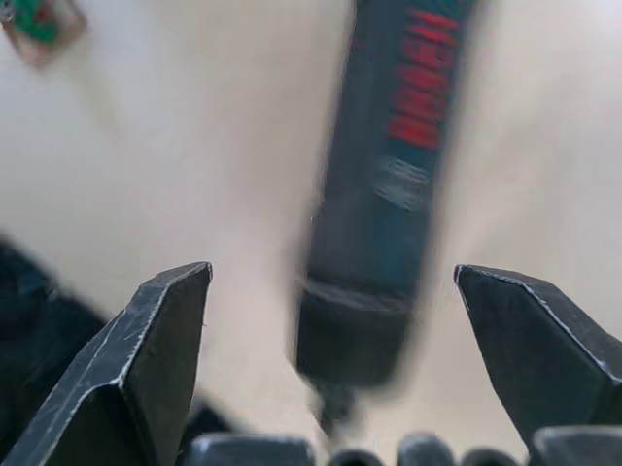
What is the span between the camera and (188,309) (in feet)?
0.279

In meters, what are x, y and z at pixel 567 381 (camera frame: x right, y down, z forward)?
(0.043, 0.025, 0.064)

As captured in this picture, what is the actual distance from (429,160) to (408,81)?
2.3cm

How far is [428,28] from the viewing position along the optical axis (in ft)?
0.340

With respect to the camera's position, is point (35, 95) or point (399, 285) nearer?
point (399, 285)

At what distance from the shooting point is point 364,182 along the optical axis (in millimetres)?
106

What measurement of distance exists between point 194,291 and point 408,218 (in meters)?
0.058

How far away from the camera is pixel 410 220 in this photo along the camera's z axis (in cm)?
10.2

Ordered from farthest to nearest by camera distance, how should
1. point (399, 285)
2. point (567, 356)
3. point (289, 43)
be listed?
1. point (289, 43)
2. point (399, 285)
3. point (567, 356)

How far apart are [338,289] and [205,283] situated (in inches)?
1.49

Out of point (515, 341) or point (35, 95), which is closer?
point (515, 341)

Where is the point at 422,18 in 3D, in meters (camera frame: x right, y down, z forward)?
(0.030, -0.059, 0.104)

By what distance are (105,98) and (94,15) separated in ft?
0.104

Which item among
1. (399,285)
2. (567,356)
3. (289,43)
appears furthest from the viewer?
(289,43)

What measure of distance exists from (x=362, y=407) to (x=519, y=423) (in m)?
0.062

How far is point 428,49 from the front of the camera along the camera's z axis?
10.4 centimetres

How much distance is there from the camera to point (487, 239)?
0.412 feet

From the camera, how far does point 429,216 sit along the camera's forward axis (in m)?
0.105

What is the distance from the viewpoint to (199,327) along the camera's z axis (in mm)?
97

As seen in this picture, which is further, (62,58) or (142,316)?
(62,58)

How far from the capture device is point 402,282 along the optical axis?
101mm

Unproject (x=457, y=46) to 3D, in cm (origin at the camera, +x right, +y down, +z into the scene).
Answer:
(4.0, -5.2, 10.5)

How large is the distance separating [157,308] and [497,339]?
70mm
